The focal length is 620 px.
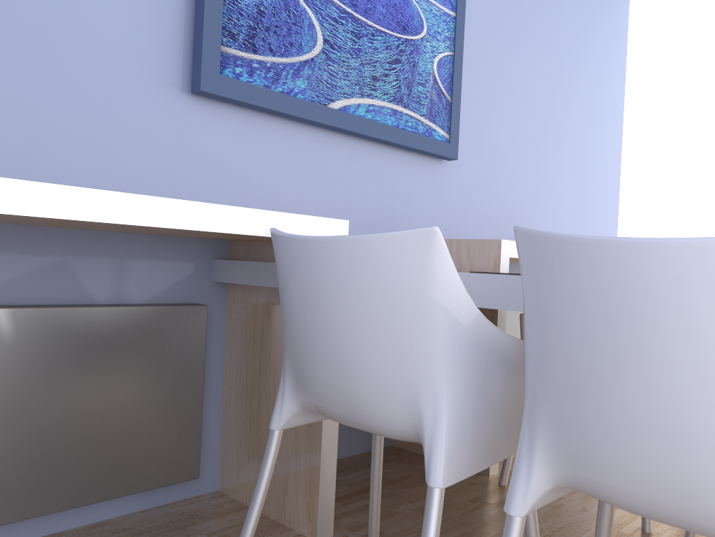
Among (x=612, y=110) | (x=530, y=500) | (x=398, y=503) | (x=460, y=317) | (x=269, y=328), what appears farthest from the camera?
(x=612, y=110)

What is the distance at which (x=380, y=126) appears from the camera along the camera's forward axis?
2289 mm

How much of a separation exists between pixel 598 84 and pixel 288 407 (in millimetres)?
3267

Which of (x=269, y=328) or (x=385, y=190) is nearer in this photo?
(x=269, y=328)

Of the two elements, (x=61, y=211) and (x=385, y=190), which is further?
(x=385, y=190)

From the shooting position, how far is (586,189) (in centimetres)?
371

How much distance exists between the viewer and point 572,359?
0.82m

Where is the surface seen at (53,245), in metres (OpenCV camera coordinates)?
(-0.76, -0.06, 1.55)

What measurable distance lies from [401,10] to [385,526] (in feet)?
5.94

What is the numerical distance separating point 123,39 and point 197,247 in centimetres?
60

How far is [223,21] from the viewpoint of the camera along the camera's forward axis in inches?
70.8

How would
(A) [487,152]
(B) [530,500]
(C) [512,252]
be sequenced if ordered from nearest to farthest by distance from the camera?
(B) [530,500] < (C) [512,252] < (A) [487,152]

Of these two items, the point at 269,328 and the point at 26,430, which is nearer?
the point at 26,430

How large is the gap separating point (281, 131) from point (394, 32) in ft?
2.13

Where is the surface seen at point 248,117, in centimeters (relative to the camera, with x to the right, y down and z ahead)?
(-34, -48, 196)

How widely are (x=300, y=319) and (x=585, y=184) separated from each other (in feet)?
9.77

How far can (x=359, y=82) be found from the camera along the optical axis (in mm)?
2206

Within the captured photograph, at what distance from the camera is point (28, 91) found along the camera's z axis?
59.0 inches

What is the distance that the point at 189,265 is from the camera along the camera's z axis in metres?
1.83

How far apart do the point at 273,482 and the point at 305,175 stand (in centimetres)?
101

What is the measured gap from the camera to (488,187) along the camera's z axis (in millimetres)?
2953

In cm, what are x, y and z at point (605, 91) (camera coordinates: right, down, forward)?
(154, -110, 385)

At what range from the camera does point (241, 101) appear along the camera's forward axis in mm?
1851
